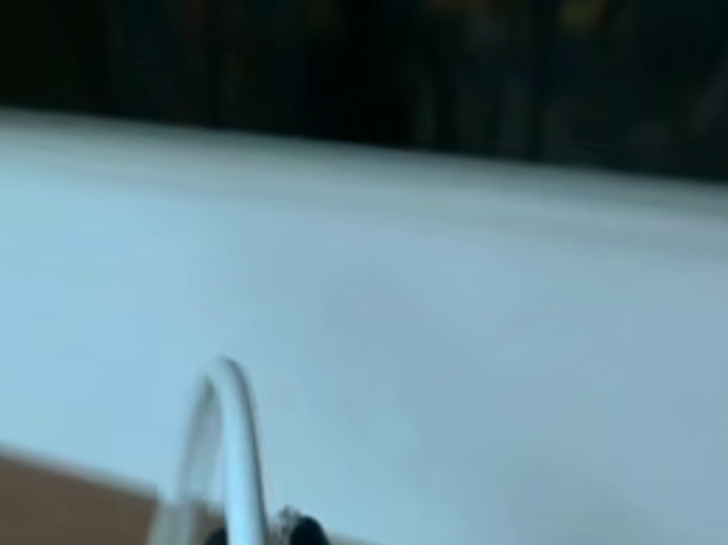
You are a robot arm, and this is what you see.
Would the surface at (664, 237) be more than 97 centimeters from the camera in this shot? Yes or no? No
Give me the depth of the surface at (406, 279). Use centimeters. 73.0 centimeters
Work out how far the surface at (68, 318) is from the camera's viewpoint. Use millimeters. 862 millimeters
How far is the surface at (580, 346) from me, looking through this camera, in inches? 28.0 inches
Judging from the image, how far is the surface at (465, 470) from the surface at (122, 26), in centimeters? 47.9 centimeters
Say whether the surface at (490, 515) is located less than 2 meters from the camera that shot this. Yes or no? Yes
